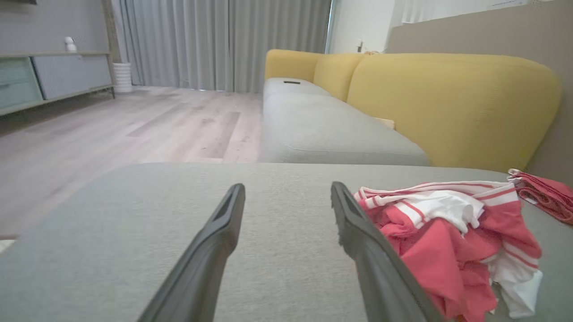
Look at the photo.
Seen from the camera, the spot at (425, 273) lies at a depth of 191 millimetres.
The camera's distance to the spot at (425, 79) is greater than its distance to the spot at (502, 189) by 653 millimetres.
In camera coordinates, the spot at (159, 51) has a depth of 3306 millimetres.
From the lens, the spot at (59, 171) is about 1051 millimetres away.
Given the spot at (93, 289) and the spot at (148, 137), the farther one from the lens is the spot at (148, 137).
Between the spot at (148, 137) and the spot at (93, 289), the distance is 1580 millimetres.
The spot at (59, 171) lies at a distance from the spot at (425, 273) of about 1534 millimetres.
